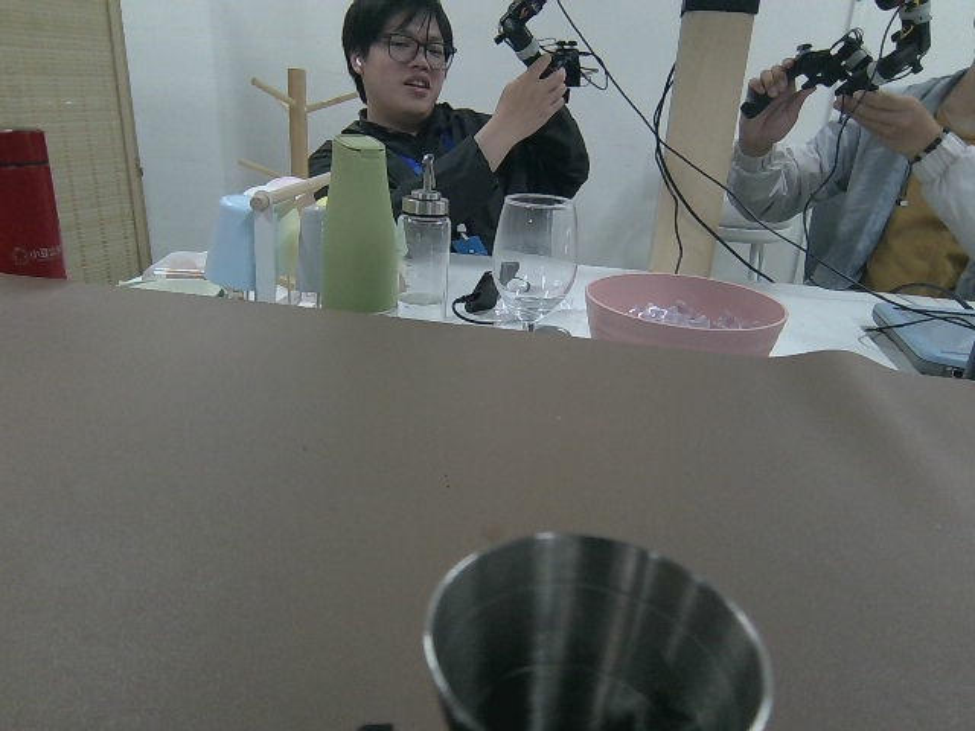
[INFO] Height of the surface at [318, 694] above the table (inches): 0.0
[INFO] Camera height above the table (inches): 7.4
